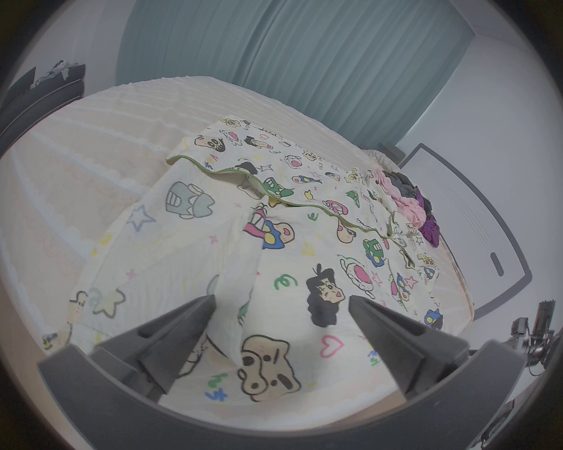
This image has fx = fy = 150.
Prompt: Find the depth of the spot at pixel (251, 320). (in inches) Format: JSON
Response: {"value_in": 3.7}

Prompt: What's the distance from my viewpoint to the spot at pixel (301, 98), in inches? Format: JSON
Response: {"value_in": 44.2}

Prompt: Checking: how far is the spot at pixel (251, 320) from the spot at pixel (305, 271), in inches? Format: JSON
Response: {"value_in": 2.8}

